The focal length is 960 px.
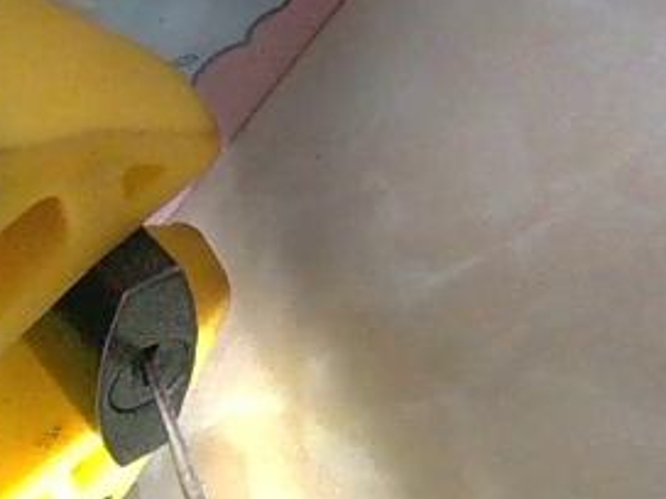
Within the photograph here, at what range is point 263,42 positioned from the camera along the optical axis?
0.135 m

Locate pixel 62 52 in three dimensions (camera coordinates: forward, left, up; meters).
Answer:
(0.098, 0.029, 0.021)

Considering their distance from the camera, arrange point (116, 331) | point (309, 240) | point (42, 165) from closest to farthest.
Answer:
1. point (42, 165)
2. point (116, 331)
3. point (309, 240)

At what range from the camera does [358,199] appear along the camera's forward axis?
12.6 centimetres

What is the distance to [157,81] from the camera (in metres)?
0.108

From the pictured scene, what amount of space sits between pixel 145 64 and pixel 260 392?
0.051m

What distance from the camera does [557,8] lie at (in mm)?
105

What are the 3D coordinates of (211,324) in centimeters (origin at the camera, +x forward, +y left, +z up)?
(13.0, 1.7, -1.0)

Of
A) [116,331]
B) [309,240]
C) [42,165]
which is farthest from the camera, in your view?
[309,240]

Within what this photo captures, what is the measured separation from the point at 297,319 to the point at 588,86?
0.169 ft

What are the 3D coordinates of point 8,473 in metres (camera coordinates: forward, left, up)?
(0.108, 0.037, -0.026)

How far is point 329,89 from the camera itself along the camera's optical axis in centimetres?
13.4

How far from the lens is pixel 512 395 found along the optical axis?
0.102 meters

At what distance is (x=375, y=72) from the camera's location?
0.417 feet

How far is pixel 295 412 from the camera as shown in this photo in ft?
0.424

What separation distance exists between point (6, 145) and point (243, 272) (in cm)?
6.6

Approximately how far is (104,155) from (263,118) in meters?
0.056

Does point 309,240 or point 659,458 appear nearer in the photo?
point 659,458

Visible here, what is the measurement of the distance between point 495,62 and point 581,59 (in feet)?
0.038

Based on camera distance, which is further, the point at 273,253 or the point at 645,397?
the point at 273,253

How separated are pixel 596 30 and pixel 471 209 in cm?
2.3

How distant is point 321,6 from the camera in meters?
0.133

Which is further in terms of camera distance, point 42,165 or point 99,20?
point 99,20
